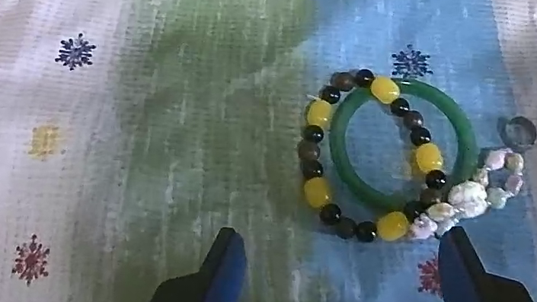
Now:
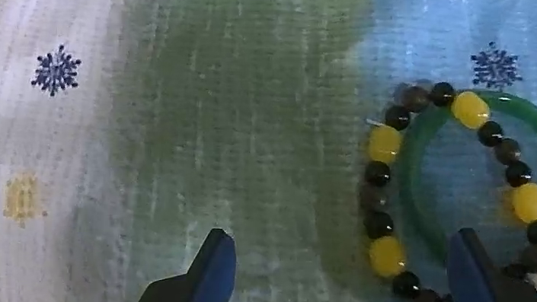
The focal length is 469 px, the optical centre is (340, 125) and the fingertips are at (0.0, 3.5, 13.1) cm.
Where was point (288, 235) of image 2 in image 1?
[245, 174]
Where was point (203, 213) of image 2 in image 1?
[183, 156]
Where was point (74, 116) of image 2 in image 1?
[89, 85]
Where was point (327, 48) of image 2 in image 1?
[281, 45]
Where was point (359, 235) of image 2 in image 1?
[297, 176]
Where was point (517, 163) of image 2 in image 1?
[419, 128]
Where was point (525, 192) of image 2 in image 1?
[425, 150]
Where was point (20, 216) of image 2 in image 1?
[43, 153]
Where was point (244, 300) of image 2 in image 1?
[209, 219]
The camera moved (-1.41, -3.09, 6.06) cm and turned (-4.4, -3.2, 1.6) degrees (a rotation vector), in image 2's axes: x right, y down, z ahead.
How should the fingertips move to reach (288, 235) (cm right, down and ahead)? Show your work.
In image 1: (245, 174)
Lens distortion: small
Without the rotation = (245, 174) rotated by (4.4, 3.2, -1.6) degrees = (273, 140)
Shift in y = 140 - 235 = -95 px
Pixels from centre = 140 - 125 = 15 px
Depth = (focal length · move down - pixels from centre · move ahead) / shift = (469 · (-3.09) - 15 · 6.06) / (-95) = (-1449.21 - 90.9) / (-95) = -1540.11 / (-95) = 16.2 cm
Right of the camera = (x - centre x) · depth / focal length = (288 - 340) · 16.2 / 469 = -1.8 cm
Down from the camera = (y - centre y) · depth / focal length = (235 - 125) · 16.2 / 469 = 3.8 cm
Offset = (right, down, depth) - fingertips = (-1.8, 3.8, 16.2) - (0.0, 3.5, 13.1) = (-1.8, 0.3, 3.1) cm
Would closing now pinch that exact spot? no
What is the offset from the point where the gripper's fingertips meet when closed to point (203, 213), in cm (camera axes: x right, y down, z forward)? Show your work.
In image 1: (183, 156)
Lens distortion: small
Without the rotation = (183, 156) rotated by (4.4, 3.2, -1.6) degrees = (212, 124)
Shift in y = 124 - 213 = -89 px
Pixels from centre = 124 - 125 = -1 px
Depth = (focal length · move down - pixels from centre · move ahead) / shift = (469 · (-3.09) - (-1) · 6.06) / (-89) = (-1449.21 - (-6.06)) / (-89) = -1443.15 / (-89) = 16.2 cm
Right of the camera ≈ -4.9 cm
Down from the camera ≈ 3.2 cm
Offset = (right, down, depth) - fingertips = (-4.9, 3.2, 16.2) - (0.0, 3.5, 13.1) = (-4.9, -0.3, 3.1) cm
Would closing now pinch that exact spot? no
